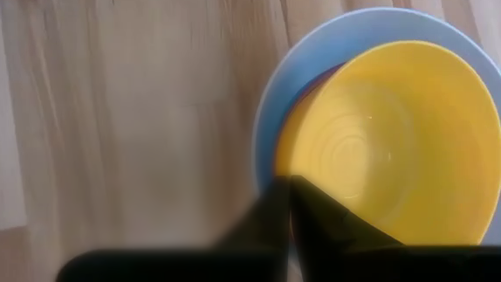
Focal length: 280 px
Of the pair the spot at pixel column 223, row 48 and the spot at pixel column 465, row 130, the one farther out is the spot at pixel column 223, row 48.
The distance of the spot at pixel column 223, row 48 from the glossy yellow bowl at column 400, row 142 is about 13 cm.
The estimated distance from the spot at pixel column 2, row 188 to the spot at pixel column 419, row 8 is 32 cm.
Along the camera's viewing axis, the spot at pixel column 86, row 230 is 18 cm out.
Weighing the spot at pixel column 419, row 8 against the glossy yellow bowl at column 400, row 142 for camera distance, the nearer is the glossy yellow bowl at column 400, row 142.
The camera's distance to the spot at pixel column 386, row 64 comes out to 14 cm.
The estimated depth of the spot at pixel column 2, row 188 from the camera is 17 cm.
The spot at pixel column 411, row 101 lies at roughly 15 cm from the camera.
